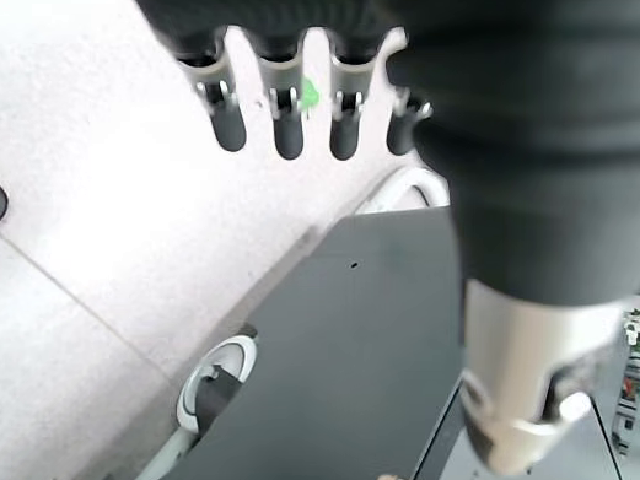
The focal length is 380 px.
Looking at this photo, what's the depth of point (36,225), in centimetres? 50.2 cm
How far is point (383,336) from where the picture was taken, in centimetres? 38.7 cm
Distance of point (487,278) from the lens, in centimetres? 6.4 cm
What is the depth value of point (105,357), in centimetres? 52.1 cm
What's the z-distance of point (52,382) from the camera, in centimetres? 48.3 cm
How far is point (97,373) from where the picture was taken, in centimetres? 51.2 cm
